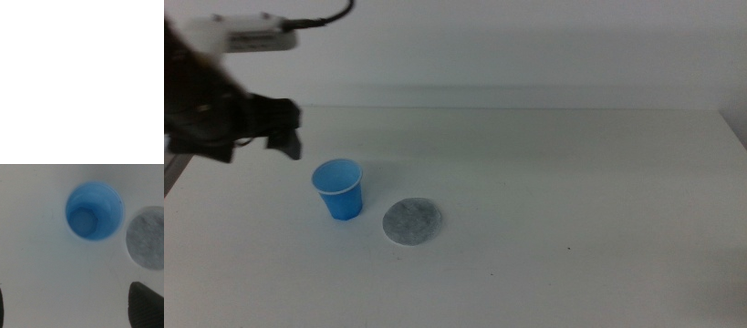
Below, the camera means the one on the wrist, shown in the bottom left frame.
need width of the cup located at [94, 211]
[A] 3.7 centimeters
[B] 7.0 centimeters

[B]

The mat located at [155, 238] is how far from the camera?
[A] 21.7 centimeters
[B] 30.9 centimeters
[C] 43.8 centimeters

[B]

How far from the camera would you say the cup located at [94, 211] is?
[A] 15.3 centimeters
[B] 30.2 centimeters

[B]

